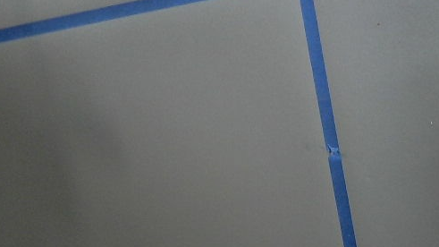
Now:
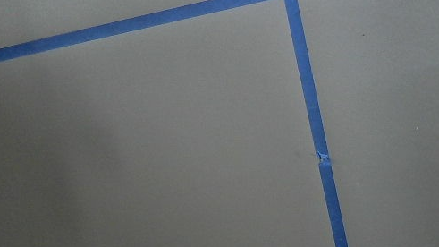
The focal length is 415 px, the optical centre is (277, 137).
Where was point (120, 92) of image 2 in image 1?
[123, 78]
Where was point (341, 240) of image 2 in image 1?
[350, 236]
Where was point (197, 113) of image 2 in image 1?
[203, 101]
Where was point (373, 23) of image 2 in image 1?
[389, 12]
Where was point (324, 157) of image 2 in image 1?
[334, 150]
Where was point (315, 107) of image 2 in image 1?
[326, 99]
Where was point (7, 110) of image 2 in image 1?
[4, 94]
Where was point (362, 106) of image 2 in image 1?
[375, 98]
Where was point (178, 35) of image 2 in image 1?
[185, 19]
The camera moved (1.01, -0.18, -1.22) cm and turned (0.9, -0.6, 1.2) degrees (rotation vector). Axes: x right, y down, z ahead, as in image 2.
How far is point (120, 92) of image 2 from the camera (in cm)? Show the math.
Same point in image 1: (123, 78)
Lens distortion: small
With the camera's turn undone = (123, 78) rotated by (-0.9, 0.6, -1.2) degrees = (127, 88)
Shift in x = 127 - 120 = 7 px, too small to triangulate
Estimated depth ≈ 33.3 cm
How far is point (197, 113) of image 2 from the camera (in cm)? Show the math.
Same point in image 1: (203, 101)
Lens distortion: small
With the camera's turn undone = (203, 101) rotated by (-0.9, 0.6, -1.2) degrees = (207, 109)
Shift in x = 207 - 197 = 10 px
Pixels from centre = 207 - 277 = -70 px
Depth = (focal length · move right - pixels from centre · move ahead) / shift = (415 · 1.01 - (-70) · (-1.22)) / 10 = (419.15 - 85.4) / 10 = 333.75 / 10 = 33.4 cm
